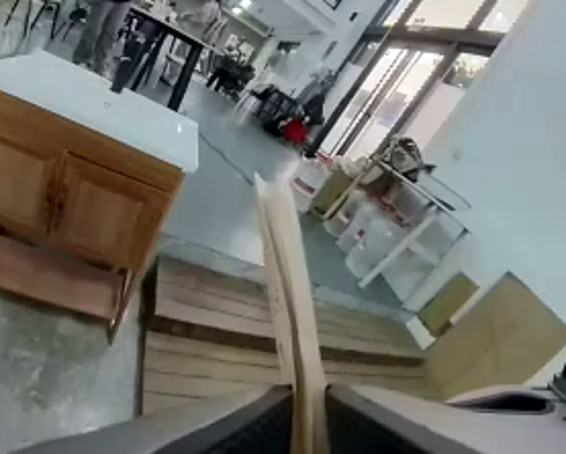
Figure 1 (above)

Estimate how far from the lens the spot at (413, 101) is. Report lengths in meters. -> 3.54 m
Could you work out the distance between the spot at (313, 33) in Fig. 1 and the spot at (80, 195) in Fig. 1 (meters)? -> 6.92 m
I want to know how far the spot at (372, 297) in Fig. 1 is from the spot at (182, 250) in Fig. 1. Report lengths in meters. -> 1.28 m
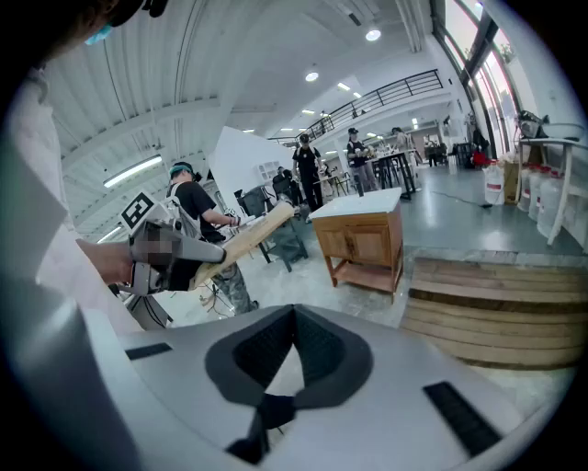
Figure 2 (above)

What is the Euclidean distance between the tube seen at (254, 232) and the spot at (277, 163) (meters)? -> 5.22 m
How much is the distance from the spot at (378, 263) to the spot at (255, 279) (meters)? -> 1.74 m
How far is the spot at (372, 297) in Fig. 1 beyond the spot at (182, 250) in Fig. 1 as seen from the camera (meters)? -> 0.64 m
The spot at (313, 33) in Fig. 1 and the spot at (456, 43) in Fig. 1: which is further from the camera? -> the spot at (313, 33) in Fig. 1
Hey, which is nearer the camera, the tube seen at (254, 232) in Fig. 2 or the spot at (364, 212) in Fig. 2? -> the tube seen at (254, 232) in Fig. 2
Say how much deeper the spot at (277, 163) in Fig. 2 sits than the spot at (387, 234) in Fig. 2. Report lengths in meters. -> 3.99 m
